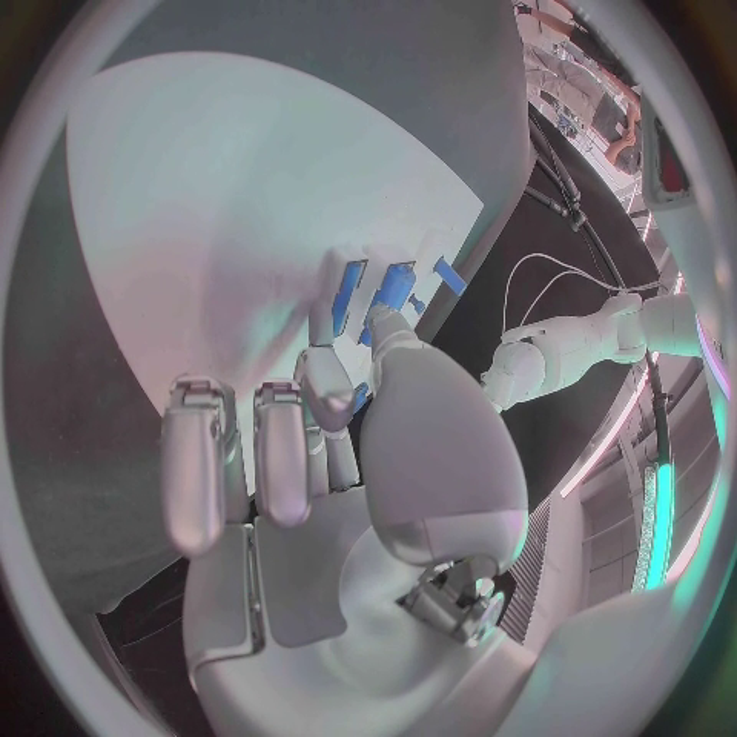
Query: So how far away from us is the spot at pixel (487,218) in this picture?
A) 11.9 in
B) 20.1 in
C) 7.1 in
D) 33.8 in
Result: A
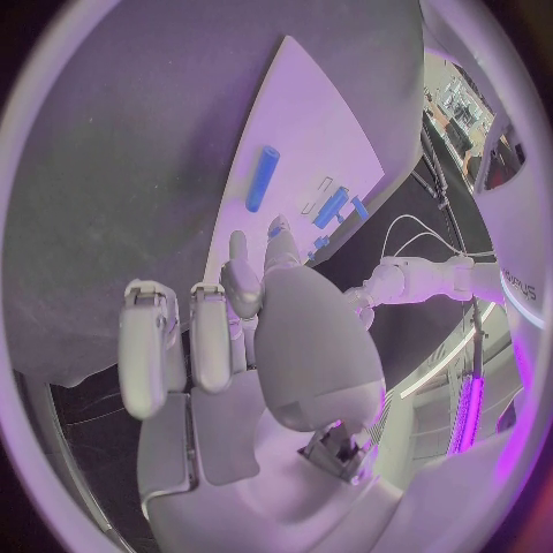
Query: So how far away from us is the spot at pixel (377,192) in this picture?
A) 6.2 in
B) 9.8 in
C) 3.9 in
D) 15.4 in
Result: D
